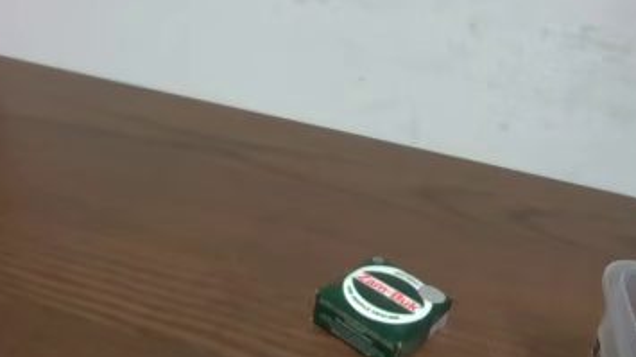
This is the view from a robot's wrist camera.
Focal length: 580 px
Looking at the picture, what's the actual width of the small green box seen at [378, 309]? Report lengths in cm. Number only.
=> 6.2
